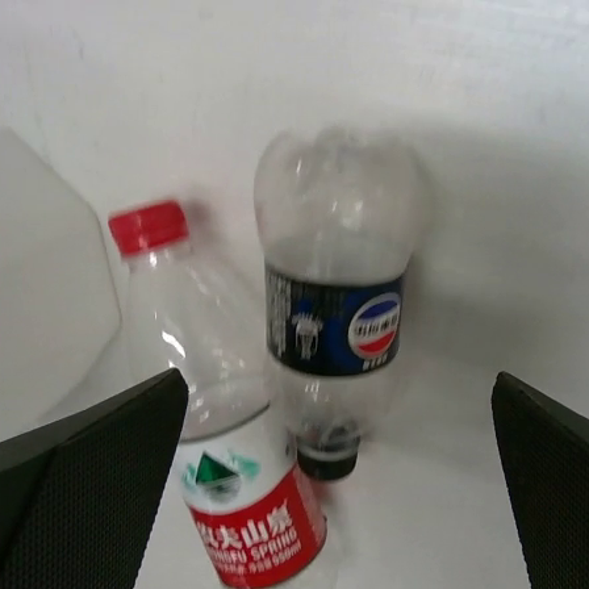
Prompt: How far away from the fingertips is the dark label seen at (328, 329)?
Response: roughly 47 mm

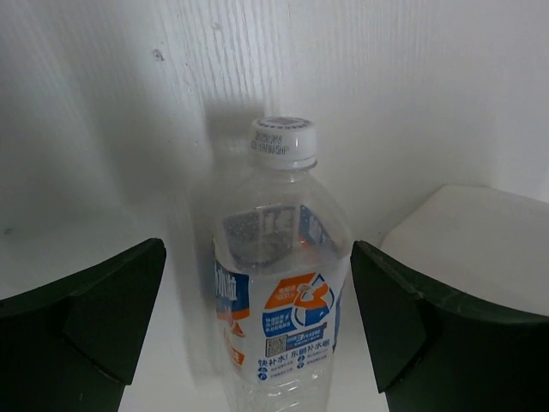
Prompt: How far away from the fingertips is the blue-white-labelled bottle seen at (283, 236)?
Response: roughly 13 mm

